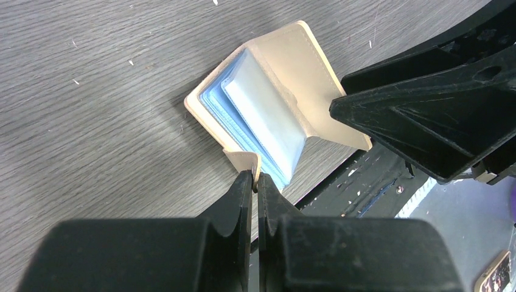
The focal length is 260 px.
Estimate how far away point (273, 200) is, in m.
0.101
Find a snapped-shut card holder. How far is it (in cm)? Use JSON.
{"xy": [258, 103], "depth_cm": 19.3}
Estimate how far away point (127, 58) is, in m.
0.173
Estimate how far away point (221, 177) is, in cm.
21.4
